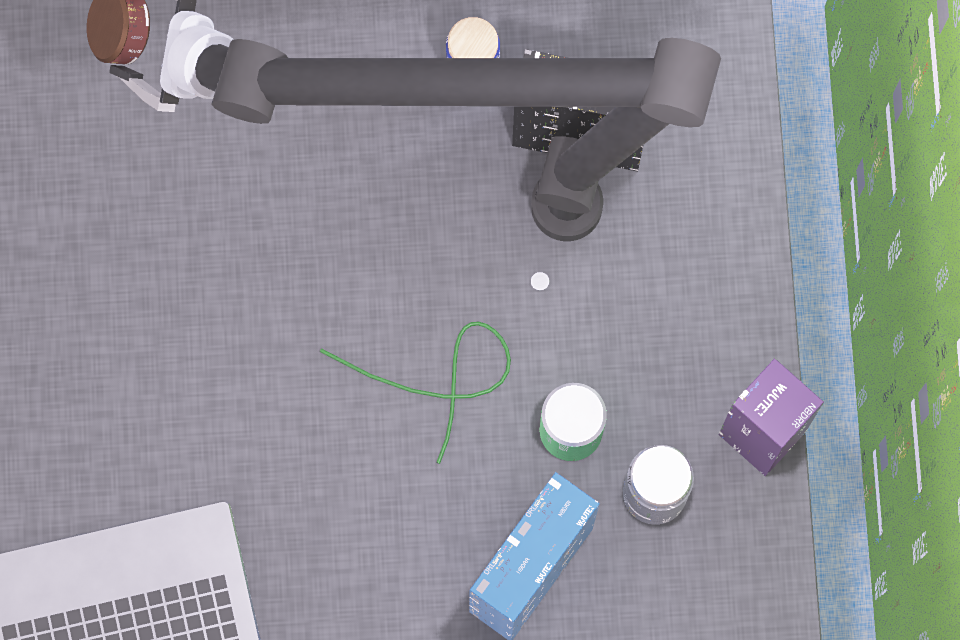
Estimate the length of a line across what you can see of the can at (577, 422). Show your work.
Real size ≈ 7.0 cm
Opposite edges: (541, 416), (603, 427)
Size in the image = sqrt((603 - 541)^2 + (427 - 416)^2) = 63 px
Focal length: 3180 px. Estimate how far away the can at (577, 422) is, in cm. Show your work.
Distance from the camera = focal length * real size / size in the image = 3180 * 7.0 / 63 = 353.3 cm
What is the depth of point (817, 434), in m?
4.566
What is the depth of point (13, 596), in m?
3.665
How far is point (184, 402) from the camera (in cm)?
372.4
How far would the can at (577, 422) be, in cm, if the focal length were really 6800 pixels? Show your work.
Distance from the camera = focal length * real size / size in the image = 6800 * 7.0 / 63 = 755.6 cm
